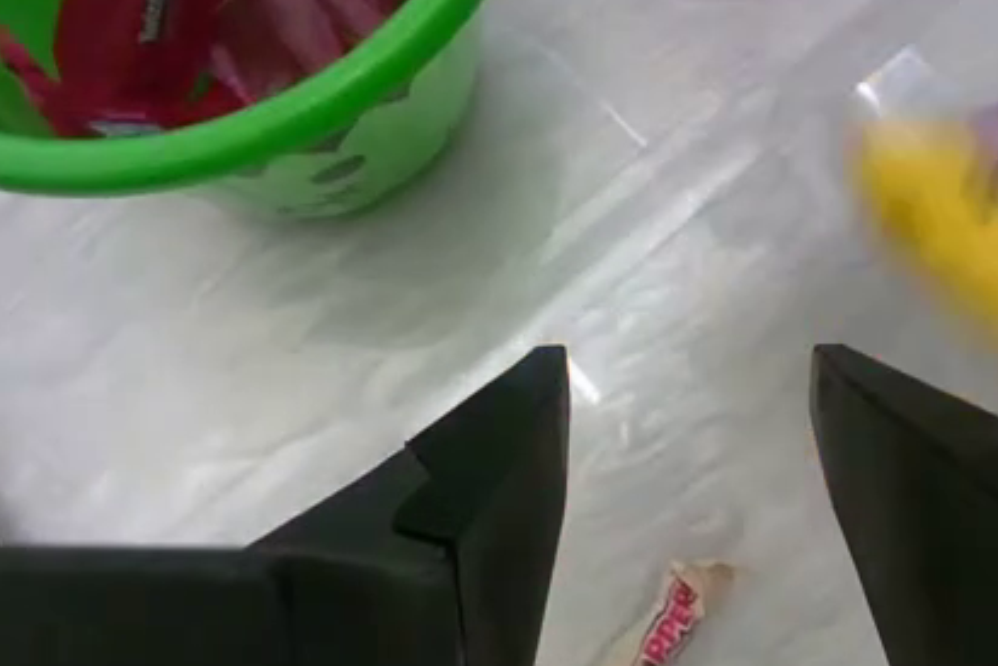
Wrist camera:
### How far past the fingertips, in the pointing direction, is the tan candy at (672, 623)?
8.7 cm

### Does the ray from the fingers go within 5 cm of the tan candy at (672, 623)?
no

